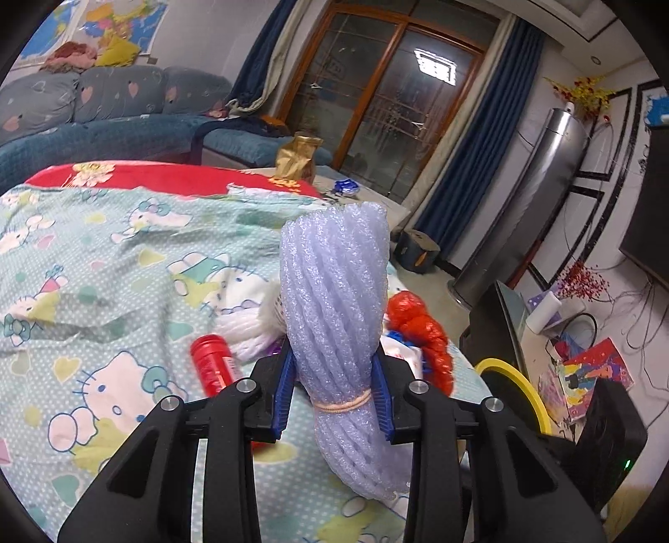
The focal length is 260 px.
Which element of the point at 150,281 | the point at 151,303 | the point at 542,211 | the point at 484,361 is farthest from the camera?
the point at 542,211

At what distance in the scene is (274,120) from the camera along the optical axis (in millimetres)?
2203

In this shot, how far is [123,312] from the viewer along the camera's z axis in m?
0.169

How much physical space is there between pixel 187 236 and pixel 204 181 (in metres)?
0.248

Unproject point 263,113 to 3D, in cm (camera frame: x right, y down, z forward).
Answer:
(-72.6, -169.5, 225.0)

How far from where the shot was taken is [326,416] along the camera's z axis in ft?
0.323

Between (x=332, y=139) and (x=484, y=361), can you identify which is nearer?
(x=484, y=361)

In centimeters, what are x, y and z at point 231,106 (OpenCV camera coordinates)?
(-99.1, -164.9, 197.9)

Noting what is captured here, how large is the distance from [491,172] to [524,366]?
162.8cm

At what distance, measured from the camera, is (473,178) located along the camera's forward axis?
5.602ft

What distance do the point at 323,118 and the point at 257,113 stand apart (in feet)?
2.295

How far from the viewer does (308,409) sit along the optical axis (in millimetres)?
194

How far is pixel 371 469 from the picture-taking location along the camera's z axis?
8.5cm

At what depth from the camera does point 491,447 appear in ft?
0.154

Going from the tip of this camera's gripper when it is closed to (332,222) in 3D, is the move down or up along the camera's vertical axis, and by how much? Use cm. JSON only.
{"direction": "up", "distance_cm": 5.2}

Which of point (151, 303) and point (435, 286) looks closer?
point (151, 303)

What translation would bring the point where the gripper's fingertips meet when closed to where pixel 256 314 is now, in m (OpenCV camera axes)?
(-0.068, 0.001, 0.094)

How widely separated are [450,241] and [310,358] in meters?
2.193

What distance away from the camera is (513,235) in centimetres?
148.6

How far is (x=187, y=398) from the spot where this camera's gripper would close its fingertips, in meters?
0.127

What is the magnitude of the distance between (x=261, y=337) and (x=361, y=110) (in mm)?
2489

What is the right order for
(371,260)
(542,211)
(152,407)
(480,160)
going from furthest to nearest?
(480,160) → (542,211) → (152,407) → (371,260)

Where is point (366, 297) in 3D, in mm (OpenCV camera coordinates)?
(12, 8, 86)

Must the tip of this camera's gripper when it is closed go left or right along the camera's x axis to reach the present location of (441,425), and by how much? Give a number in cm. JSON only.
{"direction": "right", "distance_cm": 3.0}

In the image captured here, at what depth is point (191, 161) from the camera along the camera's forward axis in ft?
5.501

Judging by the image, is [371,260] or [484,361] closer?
[371,260]

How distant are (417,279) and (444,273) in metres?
0.485
